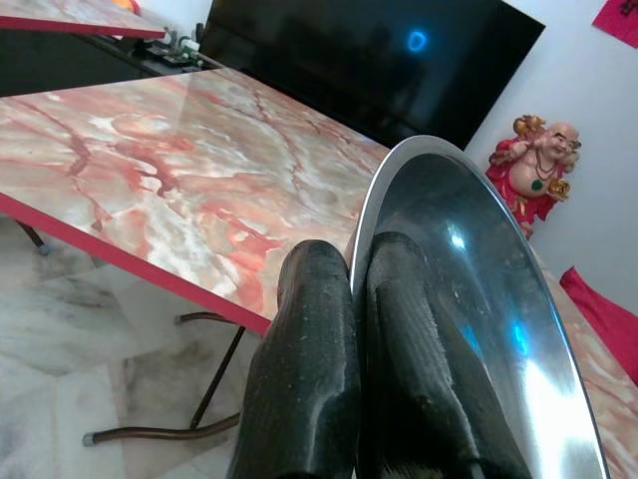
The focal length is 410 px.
Camera-wise, point x=346, y=213 or point x=464, y=222, which is closer? Use a full sentence.
Comparing point x=346, y=213 and point x=464, y=222, the smaller distance from the camera belongs to point x=464, y=222.
So how far away from us is point x=54, y=457 in this picture? Answer in centimetres. Roughly is fine. Use a full sentence.
Along the camera's viewing axis, point x=54, y=457 is 80 centimetres out.
distance from camera to point x=550, y=136? Answer in centimetres. Roughly is fine. Use a full sentence.
In camera coordinates, point x=550, y=136 has a depth of 137 centimetres.
Would point x=29, y=187 be more than 20 centimetres from the camera in this shot? Write 1 for yes and 0 for no.
1
How far does point x=120, y=119 lie from the point of view of this shot? Answer in centimetres. Roughly is fine. Use a full sentence.
Measured from the camera, point x=120, y=119 is 51 centimetres away.
What is the distance between point x=54, y=457 and point x=346, y=213, measured point to point? Answer in centimetres. Roughly is fine. Tell me briefly.
Straight-line distance, point x=54, y=457 to point x=346, y=213: 77 centimetres.
